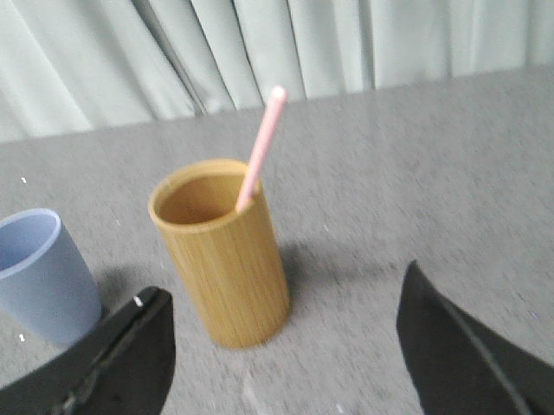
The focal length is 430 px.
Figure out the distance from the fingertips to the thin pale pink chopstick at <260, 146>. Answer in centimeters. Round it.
Distance is 15 cm.
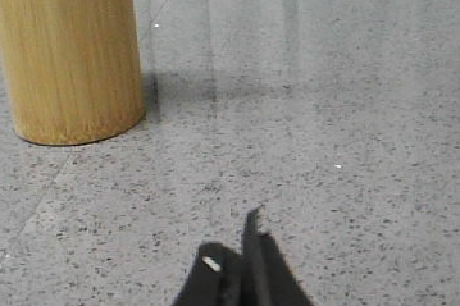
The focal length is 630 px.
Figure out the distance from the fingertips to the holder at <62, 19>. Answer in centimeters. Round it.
Distance is 25 cm.
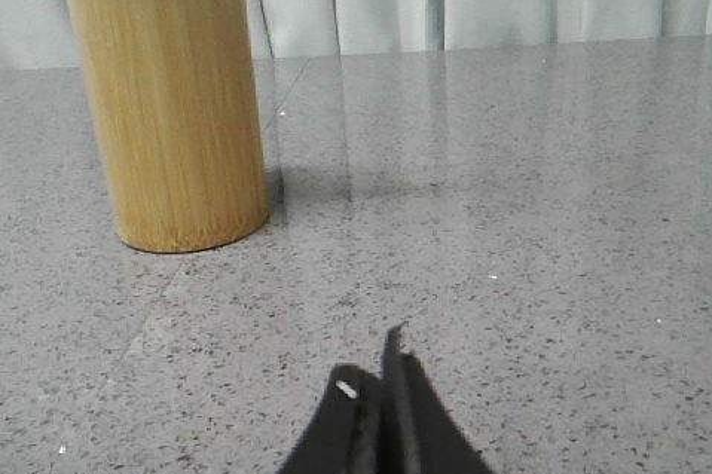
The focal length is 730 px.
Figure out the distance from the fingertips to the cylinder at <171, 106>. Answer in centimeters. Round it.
Distance is 25 cm.
